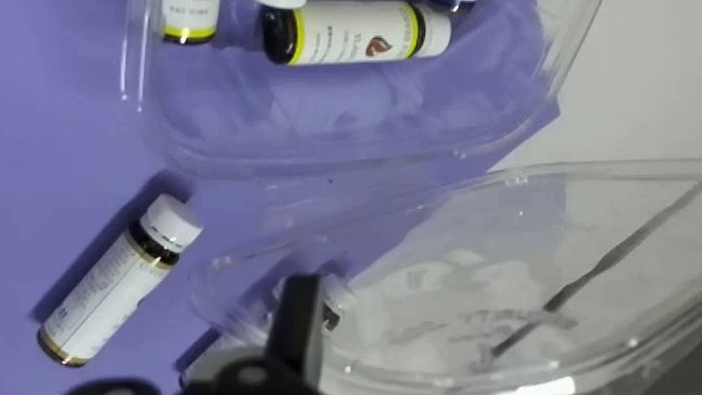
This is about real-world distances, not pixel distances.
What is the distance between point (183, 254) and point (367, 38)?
127mm

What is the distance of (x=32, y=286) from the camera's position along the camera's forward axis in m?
0.306

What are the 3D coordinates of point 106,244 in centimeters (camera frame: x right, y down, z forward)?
(-10.0, 1.9, 31.3)

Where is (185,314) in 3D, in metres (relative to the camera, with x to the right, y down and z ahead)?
(-0.078, 0.056, 0.362)

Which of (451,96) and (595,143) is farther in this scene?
(595,143)

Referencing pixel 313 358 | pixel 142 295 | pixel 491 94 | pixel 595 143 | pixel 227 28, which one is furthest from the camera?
pixel 595 143

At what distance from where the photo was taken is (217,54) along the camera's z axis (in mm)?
289

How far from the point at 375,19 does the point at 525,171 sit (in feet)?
0.589

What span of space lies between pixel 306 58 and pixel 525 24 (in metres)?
0.139

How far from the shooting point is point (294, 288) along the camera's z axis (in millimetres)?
147

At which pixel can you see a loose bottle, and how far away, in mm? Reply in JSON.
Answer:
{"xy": [119, 279], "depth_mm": 306}

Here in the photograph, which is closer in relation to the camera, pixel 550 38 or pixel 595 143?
pixel 550 38

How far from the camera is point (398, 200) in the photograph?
15.41 inches

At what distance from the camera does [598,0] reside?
0.396 meters

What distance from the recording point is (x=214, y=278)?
35.5cm

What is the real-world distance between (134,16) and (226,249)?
123 mm

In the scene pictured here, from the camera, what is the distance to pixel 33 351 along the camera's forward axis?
1.064 ft

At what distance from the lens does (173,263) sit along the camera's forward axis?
1.035ft
